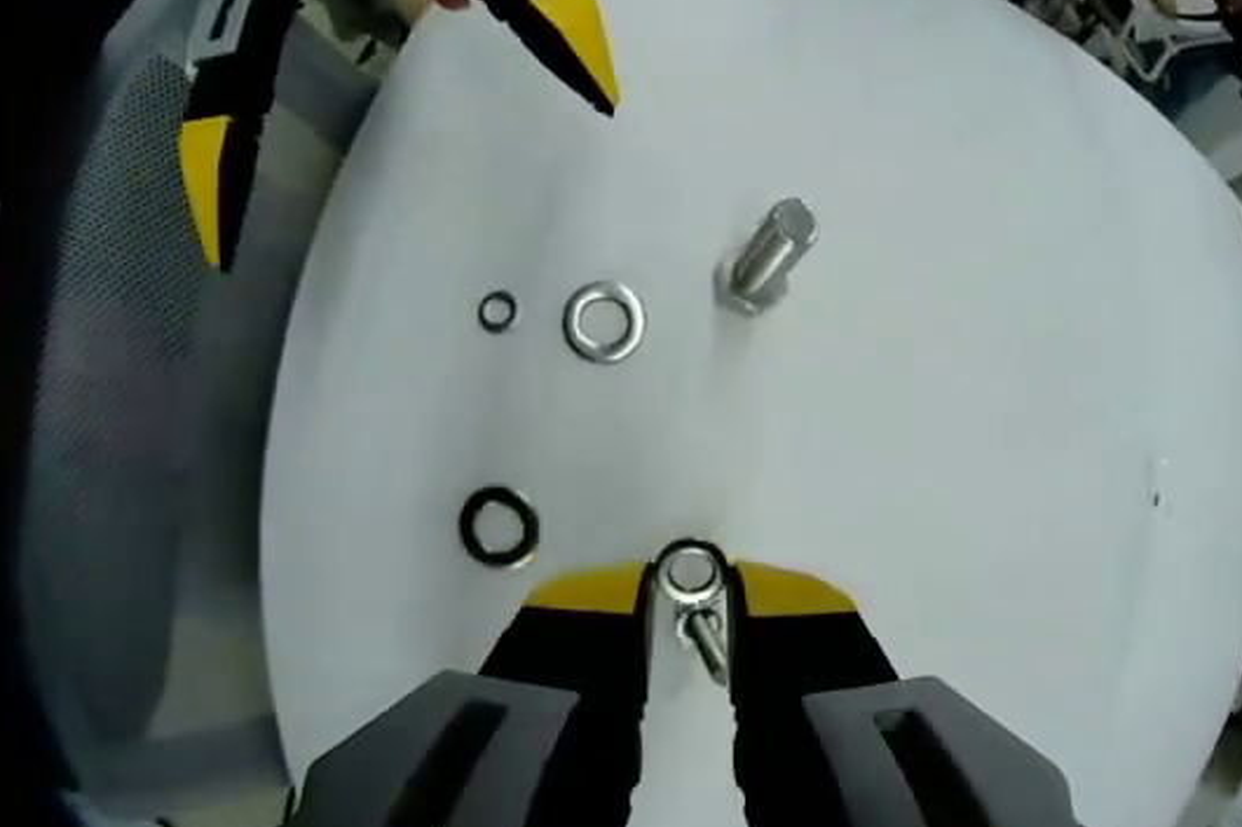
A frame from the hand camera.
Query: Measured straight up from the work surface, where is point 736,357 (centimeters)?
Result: About 0.0 cm.
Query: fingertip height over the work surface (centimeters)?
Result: About 7.5 cm.
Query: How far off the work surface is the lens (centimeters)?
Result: About 20.9 cm.
